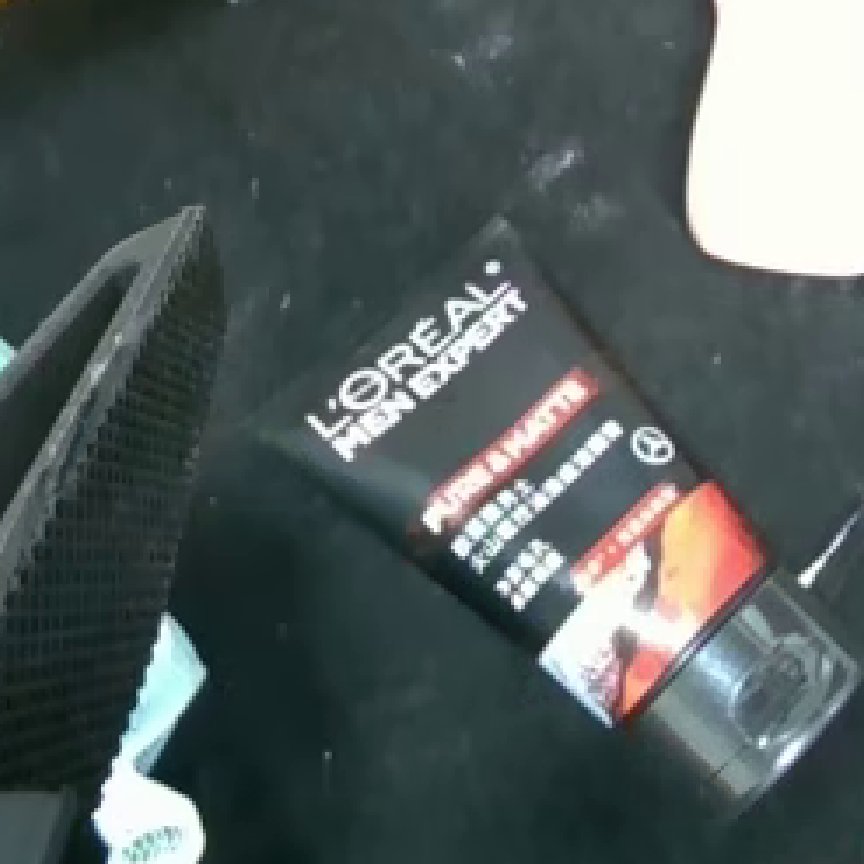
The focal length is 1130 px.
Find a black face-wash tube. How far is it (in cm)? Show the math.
Pixel: (473, 432)
Opposite edges: (386, 330), (764, 784)
Apparent size = sqrt((764 - 386)^2 + (784 - 330)^2) = 591 px
Actual size: about 12.1 cm
Distance = focal length * actual size / apparent size = 1130 * 12.1 / 591 = 23.1 cm
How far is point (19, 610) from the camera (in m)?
0.07
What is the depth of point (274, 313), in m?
0.26
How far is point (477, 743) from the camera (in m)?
0.24
